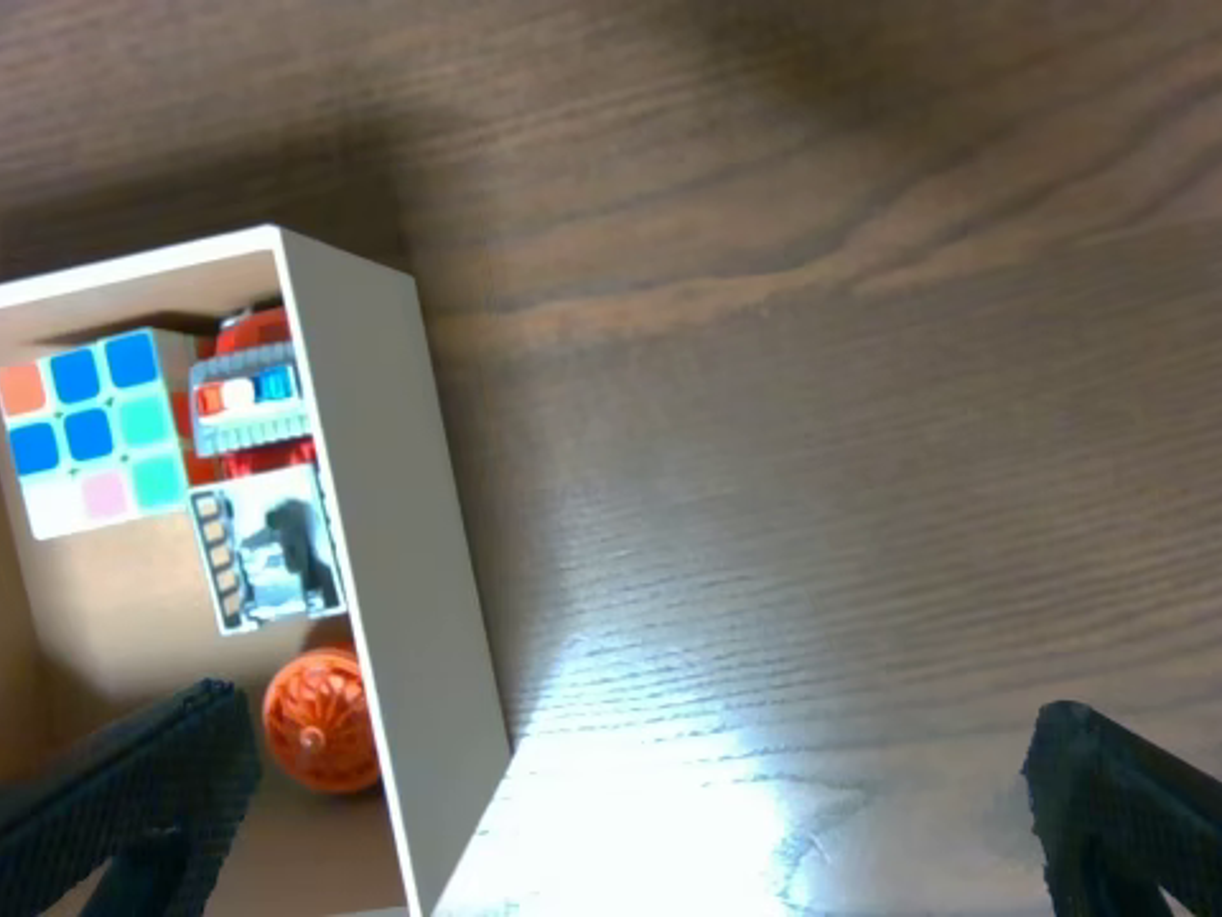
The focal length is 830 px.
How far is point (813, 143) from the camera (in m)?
0.287
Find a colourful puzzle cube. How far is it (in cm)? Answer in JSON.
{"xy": [95, 403], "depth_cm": 25.6}
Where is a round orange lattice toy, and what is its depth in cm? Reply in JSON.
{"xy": [316, 709], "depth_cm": 28.2}
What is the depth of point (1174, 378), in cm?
28.1
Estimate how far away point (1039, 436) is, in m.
0.287
